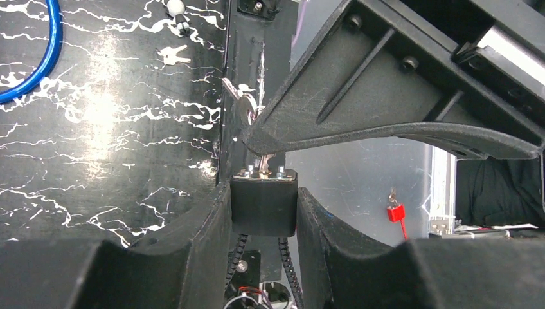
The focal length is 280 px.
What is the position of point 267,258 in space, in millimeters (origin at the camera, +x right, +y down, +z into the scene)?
(0, 177, 487)

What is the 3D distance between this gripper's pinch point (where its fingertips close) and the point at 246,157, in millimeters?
332

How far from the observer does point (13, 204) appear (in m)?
0.35

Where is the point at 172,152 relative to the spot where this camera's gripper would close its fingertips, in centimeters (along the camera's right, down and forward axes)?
(-14.5, -2.5, 28.2)

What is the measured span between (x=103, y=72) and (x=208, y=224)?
40.3cm

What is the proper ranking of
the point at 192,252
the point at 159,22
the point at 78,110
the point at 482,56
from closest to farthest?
the point at 192,252, the point at 482,56, the point at 78,110, the point at 159,22

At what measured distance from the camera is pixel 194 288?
0.221 ft

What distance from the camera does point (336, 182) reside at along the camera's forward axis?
547 millimetres

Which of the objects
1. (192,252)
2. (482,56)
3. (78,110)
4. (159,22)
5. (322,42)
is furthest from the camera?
(159,22)

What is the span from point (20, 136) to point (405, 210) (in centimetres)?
69.7

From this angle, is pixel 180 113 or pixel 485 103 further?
pixel 180 113

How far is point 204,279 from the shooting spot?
79mm

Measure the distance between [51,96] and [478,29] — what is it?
46.1 centimetres

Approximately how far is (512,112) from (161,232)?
137 mm

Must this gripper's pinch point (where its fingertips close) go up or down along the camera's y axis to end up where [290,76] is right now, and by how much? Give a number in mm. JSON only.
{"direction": "up", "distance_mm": 54}

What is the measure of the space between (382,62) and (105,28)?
0.42 metres

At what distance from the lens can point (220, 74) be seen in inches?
18.22

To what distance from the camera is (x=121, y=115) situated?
0.40 m

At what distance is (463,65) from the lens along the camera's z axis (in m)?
0.11

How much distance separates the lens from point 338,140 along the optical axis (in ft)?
0.41

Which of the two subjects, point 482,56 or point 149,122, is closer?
point 482,56

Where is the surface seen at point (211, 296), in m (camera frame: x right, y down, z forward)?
(-0.018, 0.045, 0.089)

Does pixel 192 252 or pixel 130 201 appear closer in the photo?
pixel 192 252

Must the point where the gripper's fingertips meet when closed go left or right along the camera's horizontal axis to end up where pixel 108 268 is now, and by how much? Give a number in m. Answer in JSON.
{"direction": "left", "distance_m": 0.019}

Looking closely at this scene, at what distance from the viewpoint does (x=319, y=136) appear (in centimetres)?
12.8

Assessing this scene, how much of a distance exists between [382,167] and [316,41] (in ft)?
1.74

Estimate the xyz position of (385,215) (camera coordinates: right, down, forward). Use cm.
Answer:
(25.4, 12.6, 59.4)
